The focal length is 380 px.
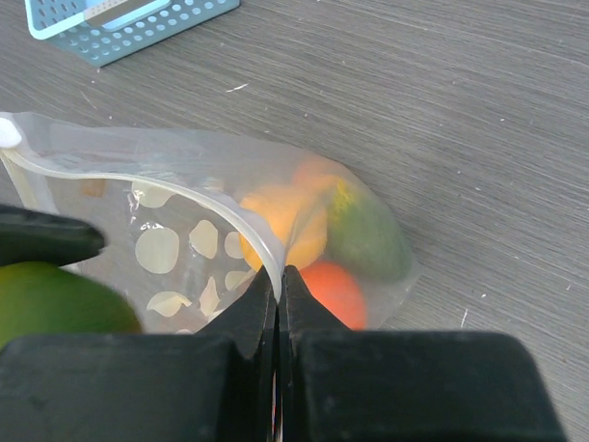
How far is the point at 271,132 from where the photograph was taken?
1.260ft

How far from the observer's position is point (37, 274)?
0.352 ft

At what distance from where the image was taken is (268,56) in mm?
396

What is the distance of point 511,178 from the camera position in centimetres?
32.5

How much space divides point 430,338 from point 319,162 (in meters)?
0.335

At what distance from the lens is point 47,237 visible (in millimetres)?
109

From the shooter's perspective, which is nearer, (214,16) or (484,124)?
(484,124)

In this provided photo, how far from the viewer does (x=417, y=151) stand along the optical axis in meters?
0.347

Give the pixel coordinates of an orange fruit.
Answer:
[337,290]

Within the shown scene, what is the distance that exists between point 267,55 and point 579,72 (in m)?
0.281

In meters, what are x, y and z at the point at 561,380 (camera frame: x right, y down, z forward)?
(0.210, 0.125, 0.298)

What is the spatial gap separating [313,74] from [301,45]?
0.036 m

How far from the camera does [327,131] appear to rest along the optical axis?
37.0 centimetres

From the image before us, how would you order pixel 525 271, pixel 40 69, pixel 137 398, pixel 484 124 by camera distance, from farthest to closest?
pixel 40 69 > pixel 484 124 > pixel 525 271 > pixel 137 398

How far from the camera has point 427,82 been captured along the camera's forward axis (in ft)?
1.156

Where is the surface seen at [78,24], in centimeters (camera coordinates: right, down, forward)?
(-20.9, -19.0, 35.9)

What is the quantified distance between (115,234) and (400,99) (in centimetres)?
32.6

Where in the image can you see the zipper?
(203,197)

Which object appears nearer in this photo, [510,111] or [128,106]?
[510,111]
